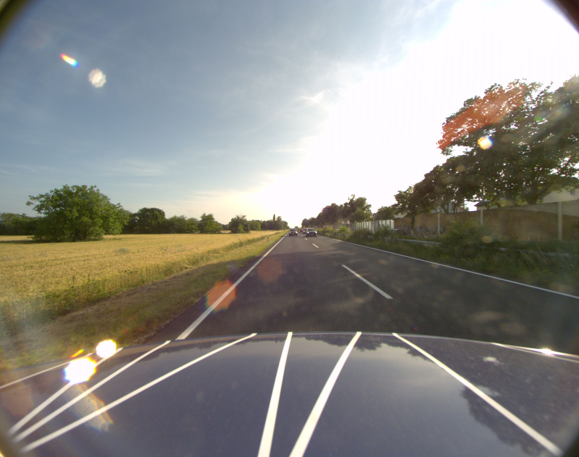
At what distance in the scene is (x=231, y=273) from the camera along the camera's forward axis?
7543mm

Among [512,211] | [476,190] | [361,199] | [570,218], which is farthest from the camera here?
[361,199]

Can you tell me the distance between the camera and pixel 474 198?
28.3 metres

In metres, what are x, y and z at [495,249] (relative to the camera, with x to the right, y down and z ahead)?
(7.15, 0.66, 7.11)

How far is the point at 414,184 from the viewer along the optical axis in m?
39.8

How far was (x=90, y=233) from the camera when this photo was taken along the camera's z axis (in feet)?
110

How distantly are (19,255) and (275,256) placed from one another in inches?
864

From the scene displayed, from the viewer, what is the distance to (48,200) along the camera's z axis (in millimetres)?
30974

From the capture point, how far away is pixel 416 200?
33.6 metres

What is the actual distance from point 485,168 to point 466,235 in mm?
23481

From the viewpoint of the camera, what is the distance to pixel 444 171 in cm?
2806

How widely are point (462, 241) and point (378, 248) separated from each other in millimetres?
6404

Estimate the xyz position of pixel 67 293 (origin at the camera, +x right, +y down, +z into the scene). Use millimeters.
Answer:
(-7086, 1985, 6462)

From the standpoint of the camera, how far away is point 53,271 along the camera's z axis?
10242 millimetres

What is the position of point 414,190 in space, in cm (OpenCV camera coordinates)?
(2090, -686, 3431)

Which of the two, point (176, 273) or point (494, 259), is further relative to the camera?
point (176, 273)

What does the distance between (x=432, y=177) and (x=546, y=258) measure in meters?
29.0

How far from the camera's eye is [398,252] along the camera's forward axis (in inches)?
473

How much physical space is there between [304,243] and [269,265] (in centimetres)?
1234

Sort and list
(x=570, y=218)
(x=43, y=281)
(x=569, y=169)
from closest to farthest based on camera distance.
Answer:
(x=43, y=281), (x=570, y=218), (x=569, y=169)

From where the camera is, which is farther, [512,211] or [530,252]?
[512,211]

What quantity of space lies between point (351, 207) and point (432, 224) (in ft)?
163

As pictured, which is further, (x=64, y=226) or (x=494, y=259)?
(x=64, y=226)
